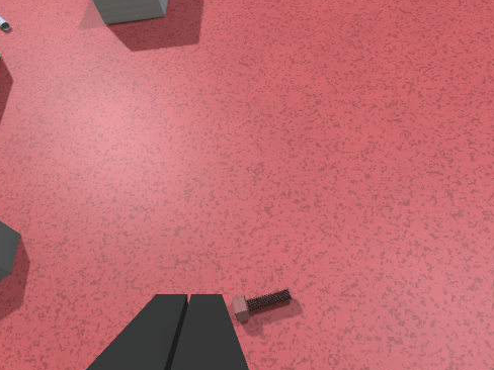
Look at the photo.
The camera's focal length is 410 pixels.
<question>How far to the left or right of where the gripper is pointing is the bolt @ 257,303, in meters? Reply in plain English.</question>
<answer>The arm's lateral step to align the jaws with the bolt @ 257,303 is 0.018 m right.</answer>
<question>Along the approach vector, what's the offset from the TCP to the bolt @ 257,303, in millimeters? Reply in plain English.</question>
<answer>In the pointing direction, the distance still to close between the jaws and the bolt @ 257,303 is 54 mm.</answer>
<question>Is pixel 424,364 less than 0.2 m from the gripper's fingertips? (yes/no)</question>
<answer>yes</answer>
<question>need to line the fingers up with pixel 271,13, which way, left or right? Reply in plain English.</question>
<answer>Relative to my fingers, pixel 271,13 is on my right.</answer>
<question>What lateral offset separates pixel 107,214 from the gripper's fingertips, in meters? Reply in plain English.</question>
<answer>Measured sideways from the fingers, the position of pixel 107,214 is 0.049 m left.</answer>
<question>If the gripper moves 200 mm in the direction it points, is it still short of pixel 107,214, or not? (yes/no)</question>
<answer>no</answer>
